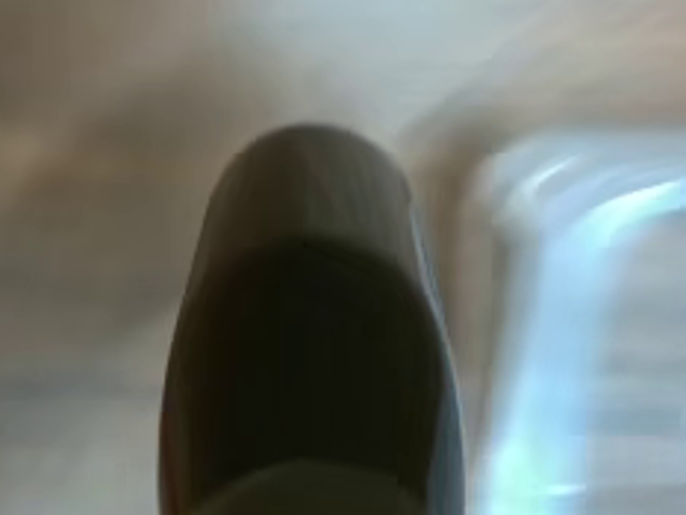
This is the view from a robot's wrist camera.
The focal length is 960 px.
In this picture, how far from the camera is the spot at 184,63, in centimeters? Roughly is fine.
25

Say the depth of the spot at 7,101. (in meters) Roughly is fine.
0.25

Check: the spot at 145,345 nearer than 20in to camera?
Yes.

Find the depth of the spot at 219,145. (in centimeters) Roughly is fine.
26

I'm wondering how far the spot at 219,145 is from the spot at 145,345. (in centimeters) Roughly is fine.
6

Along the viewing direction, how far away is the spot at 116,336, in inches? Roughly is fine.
11

